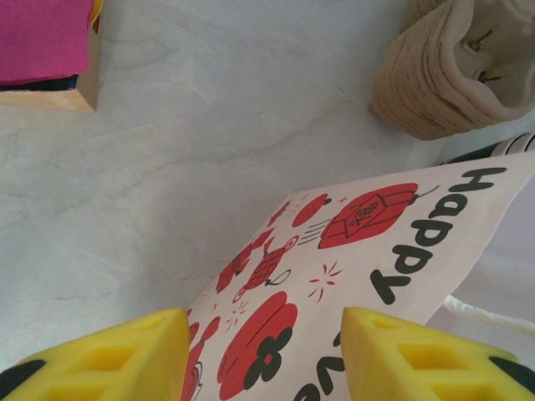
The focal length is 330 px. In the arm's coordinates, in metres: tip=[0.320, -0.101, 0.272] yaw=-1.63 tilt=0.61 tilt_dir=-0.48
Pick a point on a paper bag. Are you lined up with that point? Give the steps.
Paper bag: pixel (376, 235)
Going straight down, the gripper lands at: (196, 259)
Gap right in the picture ≈ 0.062 m
Gap up in the picture ≈ 0.025 m
Picture right, in the arm's axes = (cos(yaw), sin(yaw)) = (cos(-1.63), sin(-1.63)) = (-0.059, -0.998)
Picture up, in the arm's axes = (-sin(yaw), cos(yaw)) = (0.998, -0.059)
Move = gap right × picture right + gap up × picture up = 0.062 × (-0.059, -0.998) + 0.025 × (0.998, -0.059) = (0.021, -0.063) m
New position = tip + move = (0.320, -0.101) + (0.021, -0.063) = (0.341, -0.164) m
Distance to move = √(0.021² + (-0.063)²) = 0.066 m
Lined up (within 0.02 m)? 0.066 ≥ 0.02, so no
